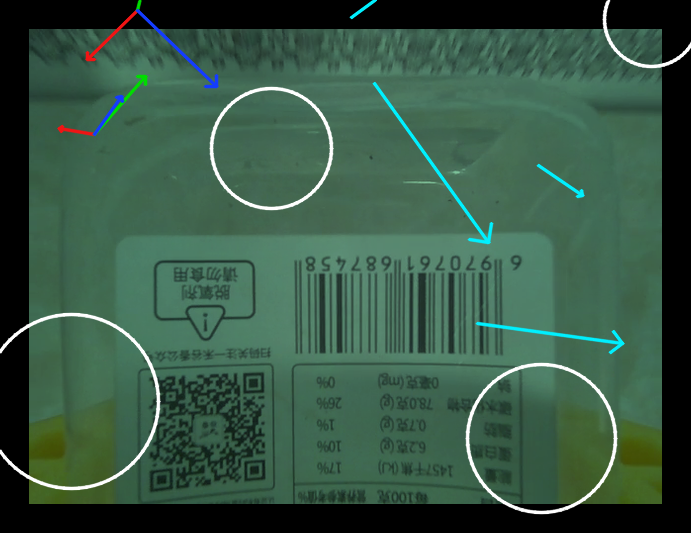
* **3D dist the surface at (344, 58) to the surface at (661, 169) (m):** 0.44
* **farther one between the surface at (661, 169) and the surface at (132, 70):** surface at (661, 169)
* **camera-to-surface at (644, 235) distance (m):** 0.46
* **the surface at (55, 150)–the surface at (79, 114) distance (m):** 0.05
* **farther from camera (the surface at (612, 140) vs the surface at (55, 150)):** surface at (612, 140)
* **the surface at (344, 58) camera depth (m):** 0.41
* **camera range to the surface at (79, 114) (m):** 0.39
